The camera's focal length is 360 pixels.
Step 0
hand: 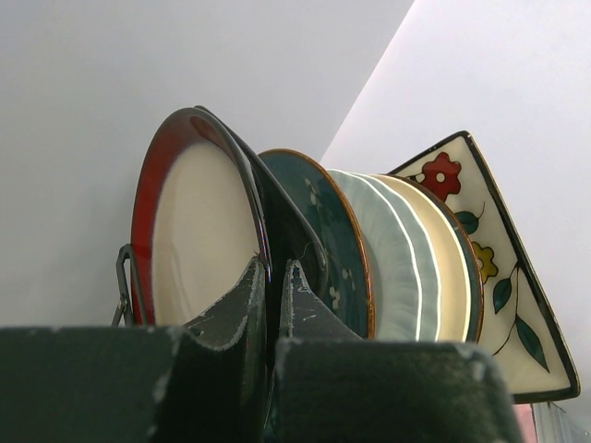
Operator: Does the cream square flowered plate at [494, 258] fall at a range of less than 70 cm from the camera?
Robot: yes
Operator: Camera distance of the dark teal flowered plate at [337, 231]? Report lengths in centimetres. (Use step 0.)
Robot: 20.7 cm
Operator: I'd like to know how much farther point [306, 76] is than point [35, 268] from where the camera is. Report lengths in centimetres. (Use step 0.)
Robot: 22.2 cm
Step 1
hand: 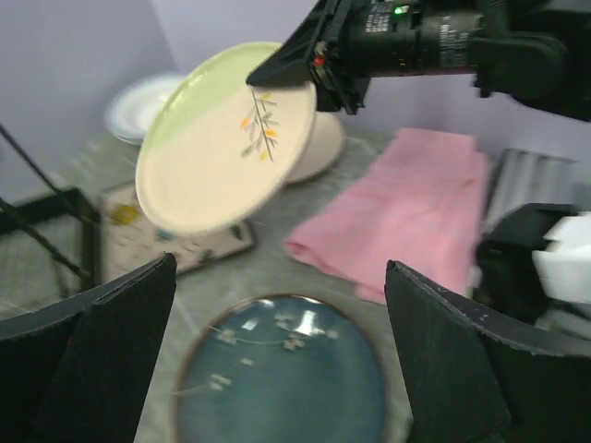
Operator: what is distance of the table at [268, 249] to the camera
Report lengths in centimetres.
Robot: 50.5 cm
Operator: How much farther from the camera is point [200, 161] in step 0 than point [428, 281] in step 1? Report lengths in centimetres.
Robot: 9.0 cm
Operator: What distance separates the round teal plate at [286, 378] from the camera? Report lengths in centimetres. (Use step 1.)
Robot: 38.0 cm
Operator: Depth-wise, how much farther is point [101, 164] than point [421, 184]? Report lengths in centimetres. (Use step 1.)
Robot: 14.6 cm
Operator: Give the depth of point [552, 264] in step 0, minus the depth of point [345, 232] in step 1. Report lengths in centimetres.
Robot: 24.3 cm
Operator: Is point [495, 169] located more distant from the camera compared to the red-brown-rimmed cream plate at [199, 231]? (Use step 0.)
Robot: yes
